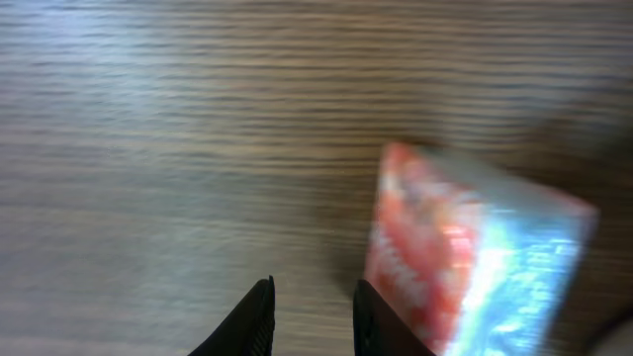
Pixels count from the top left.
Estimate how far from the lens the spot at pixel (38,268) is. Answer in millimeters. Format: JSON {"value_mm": 131}
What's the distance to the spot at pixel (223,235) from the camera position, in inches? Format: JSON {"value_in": 4.8}
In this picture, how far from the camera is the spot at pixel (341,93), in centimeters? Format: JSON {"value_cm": 10.4}
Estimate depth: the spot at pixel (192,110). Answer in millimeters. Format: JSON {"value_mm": 108}
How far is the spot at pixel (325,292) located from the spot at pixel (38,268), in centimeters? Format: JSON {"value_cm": 11.9}
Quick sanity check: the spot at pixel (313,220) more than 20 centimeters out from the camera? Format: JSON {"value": false}
